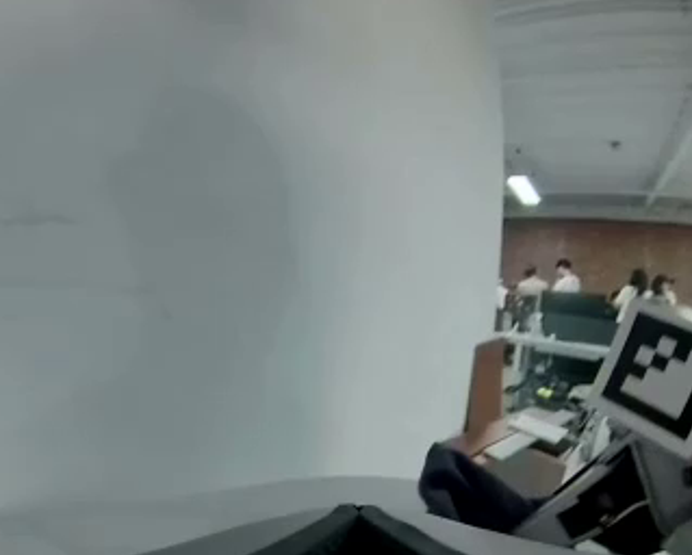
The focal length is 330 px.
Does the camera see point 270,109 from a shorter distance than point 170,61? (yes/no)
no
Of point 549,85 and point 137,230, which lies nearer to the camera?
point 137,230
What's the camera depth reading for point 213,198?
37.7 cm
